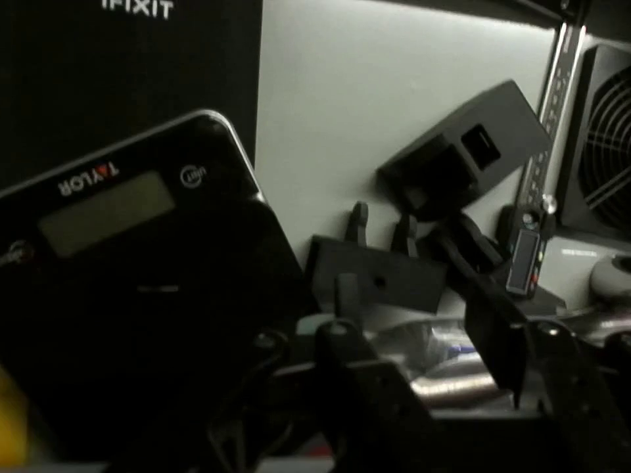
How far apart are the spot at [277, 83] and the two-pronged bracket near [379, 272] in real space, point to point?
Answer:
I'd say 12.8 cm.
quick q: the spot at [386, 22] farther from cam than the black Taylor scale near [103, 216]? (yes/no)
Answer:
yes
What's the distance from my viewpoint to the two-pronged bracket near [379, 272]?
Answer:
The camera is 27.1 cm from the two-pronged bracket near [379, 272].
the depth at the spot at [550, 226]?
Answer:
That's 31.4 cm.
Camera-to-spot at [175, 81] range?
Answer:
Somewhere near 24.9 cm.
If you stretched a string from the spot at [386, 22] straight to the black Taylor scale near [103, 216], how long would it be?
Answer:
20.2 cm or so.
